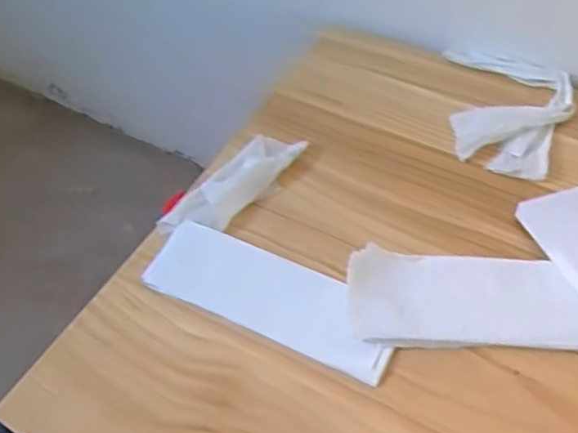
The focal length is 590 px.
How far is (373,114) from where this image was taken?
723mm

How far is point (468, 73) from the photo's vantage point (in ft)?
2.526

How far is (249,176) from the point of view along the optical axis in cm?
66.7

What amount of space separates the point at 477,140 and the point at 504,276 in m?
0.182

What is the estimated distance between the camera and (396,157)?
685 millimetres

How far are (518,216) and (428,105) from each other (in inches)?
7.56

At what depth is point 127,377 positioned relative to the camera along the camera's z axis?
53.9 cm

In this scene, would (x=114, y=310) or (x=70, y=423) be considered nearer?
(x=70, y=423)

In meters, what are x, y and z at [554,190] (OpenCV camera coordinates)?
(0.279, -0.027, 0.628)

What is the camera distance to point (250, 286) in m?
0.589

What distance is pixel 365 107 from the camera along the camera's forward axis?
729mm

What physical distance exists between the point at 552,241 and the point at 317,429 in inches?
11.53

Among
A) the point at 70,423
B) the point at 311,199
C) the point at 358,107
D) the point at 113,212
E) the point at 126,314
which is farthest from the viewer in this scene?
the point at 113,212

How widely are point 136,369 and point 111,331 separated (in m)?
0.053

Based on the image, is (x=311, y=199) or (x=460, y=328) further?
(x=311, y=199)

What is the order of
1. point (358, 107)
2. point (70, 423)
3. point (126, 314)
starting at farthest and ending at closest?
1. point (358, 107)
2. point (126, 314)
3. point (70, 423)

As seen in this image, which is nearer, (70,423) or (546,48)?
(70,423)

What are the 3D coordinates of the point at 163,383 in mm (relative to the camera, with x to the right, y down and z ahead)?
(-115, 152, 529)

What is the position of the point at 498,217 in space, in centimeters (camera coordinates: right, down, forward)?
(21.8, 0.1, 62.2)

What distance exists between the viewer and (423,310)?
54.7 centimetres

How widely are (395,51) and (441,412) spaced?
1.595 ft

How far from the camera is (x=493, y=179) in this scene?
656 mm

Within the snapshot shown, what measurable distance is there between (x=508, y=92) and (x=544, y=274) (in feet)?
0.945
